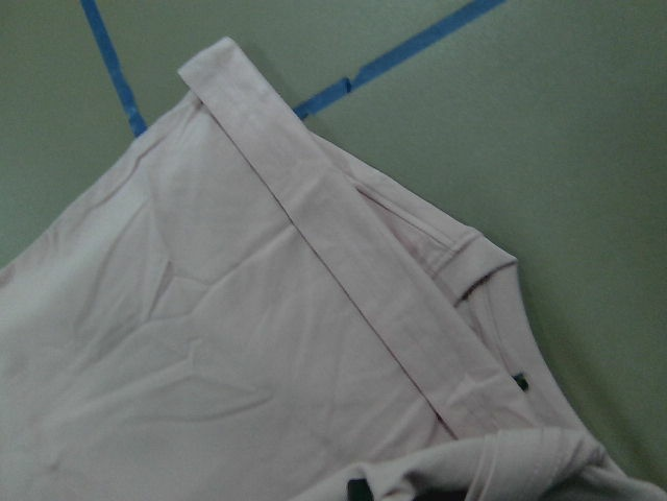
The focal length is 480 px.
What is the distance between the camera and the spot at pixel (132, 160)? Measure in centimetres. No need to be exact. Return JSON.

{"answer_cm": 31}

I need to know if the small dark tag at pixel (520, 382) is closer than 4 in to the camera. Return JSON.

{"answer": false}

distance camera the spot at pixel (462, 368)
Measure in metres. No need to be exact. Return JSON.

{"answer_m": 0.24}

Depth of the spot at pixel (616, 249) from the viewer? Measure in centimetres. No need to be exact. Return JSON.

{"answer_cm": 23}

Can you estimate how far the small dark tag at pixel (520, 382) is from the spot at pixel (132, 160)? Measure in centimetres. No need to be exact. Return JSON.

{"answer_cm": 26}

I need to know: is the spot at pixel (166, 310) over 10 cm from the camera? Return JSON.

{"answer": true}

